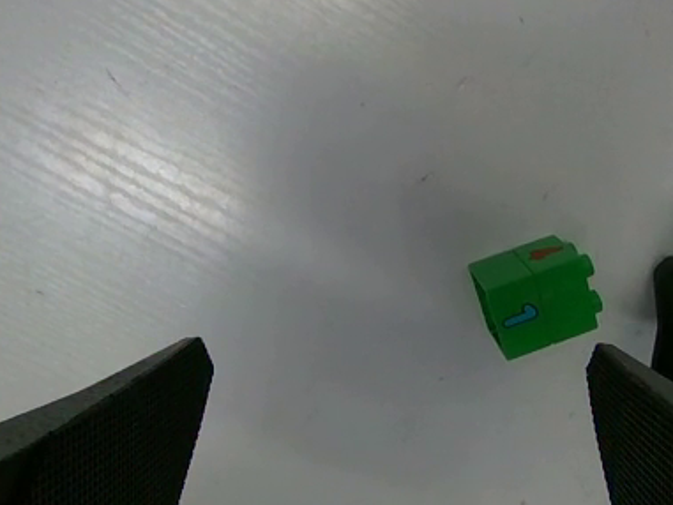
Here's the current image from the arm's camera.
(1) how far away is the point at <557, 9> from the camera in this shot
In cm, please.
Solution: 25.1 centimetres.
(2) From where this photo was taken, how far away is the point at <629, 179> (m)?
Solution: 0.270 metres.
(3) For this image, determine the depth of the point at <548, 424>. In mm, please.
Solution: 301 millimetres.
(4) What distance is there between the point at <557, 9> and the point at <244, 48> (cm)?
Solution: 11.6 centimetres.
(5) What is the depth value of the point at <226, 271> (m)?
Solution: 0.277 metres.
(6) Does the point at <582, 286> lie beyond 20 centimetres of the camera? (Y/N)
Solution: Y.
